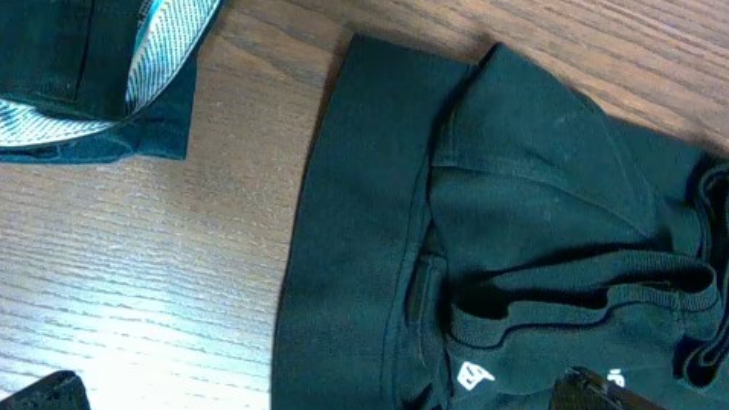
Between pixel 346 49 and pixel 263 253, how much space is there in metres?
0.12

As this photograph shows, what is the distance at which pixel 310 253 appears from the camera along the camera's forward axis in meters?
0.25

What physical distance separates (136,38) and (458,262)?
0.618ft

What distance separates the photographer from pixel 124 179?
22.8 centimetres

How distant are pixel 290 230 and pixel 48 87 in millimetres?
127

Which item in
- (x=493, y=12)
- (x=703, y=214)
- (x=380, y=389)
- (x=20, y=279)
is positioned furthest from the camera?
(x=703, y=214)

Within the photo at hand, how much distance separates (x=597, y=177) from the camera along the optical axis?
30.5 cm

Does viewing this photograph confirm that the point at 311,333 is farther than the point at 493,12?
No

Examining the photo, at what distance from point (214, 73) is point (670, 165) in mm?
277

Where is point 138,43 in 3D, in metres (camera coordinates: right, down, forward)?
(-0.088, -0.063, 0.187)

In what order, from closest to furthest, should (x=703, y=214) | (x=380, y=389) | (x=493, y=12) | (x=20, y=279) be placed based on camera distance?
(x=20, y=279)
(x=380, y=389)
(x=493, y=12)
(x=703, y=214)

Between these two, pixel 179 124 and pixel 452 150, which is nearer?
pixel 179 124

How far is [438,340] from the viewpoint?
266 mm

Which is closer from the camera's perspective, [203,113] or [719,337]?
[203,113]

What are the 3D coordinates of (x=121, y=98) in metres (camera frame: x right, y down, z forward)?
(-0.092, -0.040, 0.180)

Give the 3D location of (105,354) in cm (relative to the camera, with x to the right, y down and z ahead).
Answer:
(-12.4, 7.2, 22.5)

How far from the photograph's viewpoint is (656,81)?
32.2 cm

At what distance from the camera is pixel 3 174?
0.696ft

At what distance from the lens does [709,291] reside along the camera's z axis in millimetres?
292

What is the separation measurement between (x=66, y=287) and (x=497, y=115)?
234 mm

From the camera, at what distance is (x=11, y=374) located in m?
0.21

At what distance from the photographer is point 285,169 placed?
0.25 metres
